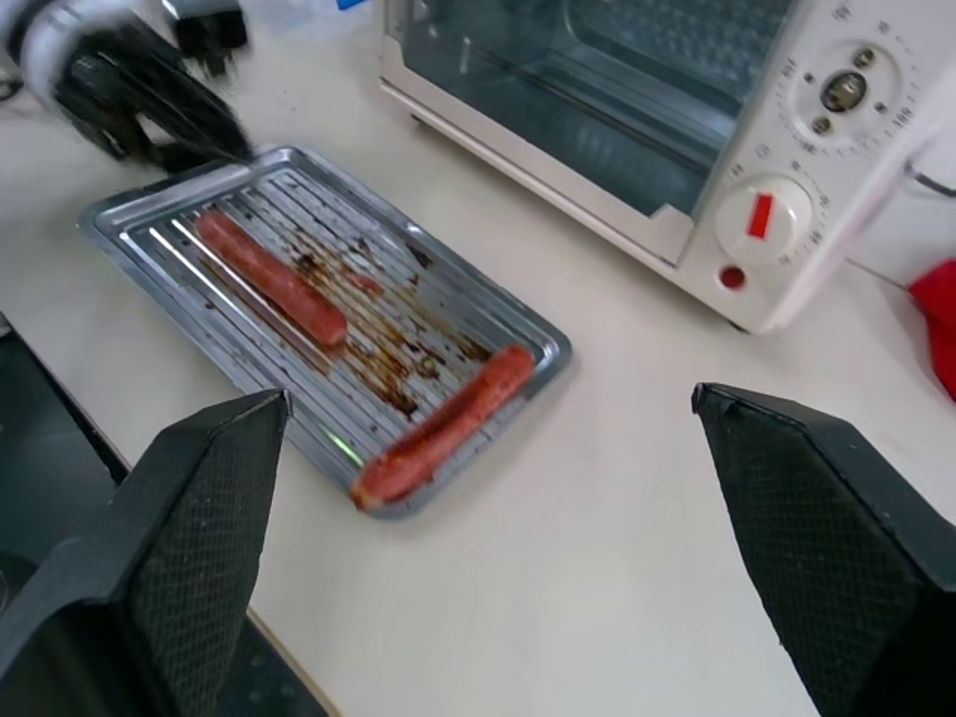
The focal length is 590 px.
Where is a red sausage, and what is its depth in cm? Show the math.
Position in the image: (244, 254)
Edges: (260, 291), (283, 264)
Size in the image = √((283 - 260)² + (291 - 264)²) = 35 px
Real size ≈ 1.9 cm
Depth = focal length · real size / size in the image = 590 · 1.9 / 35 = 32.0 cm
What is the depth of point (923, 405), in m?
0.325
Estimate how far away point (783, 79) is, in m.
0.254
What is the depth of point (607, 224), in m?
0.343
